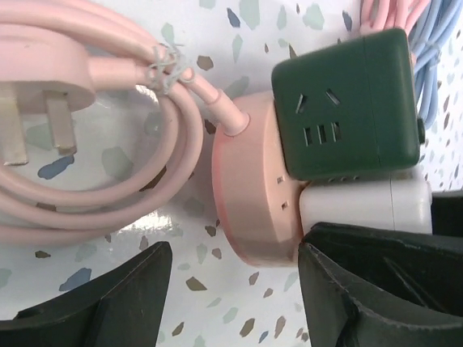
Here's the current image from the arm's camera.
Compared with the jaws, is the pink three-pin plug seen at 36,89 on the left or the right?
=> left
